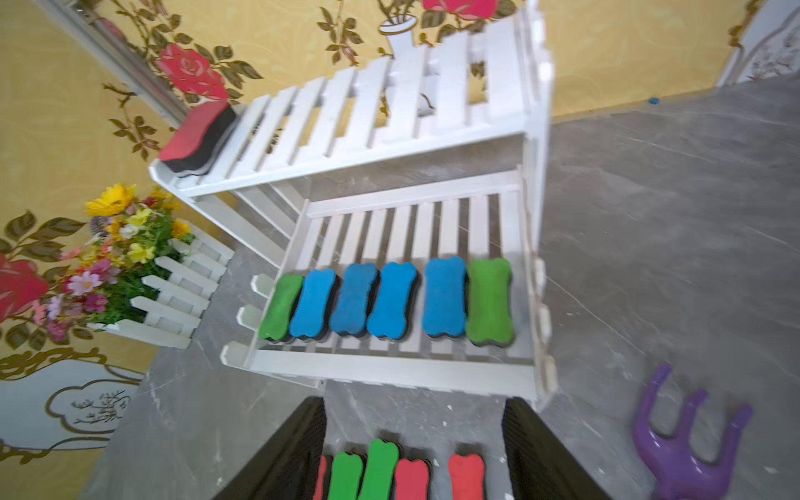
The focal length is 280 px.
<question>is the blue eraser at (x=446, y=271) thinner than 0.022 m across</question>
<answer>No</answer>
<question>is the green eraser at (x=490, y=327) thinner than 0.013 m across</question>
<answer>No</answer>
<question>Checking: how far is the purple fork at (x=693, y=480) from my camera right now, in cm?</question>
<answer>~24.7 cm</answer>
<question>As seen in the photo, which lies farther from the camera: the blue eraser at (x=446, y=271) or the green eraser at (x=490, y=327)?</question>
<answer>The blue eraser</answer>
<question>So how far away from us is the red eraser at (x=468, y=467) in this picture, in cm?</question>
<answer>~29.3 cm</answer>
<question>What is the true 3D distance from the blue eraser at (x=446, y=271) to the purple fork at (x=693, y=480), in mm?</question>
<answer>~276 mm</answer>
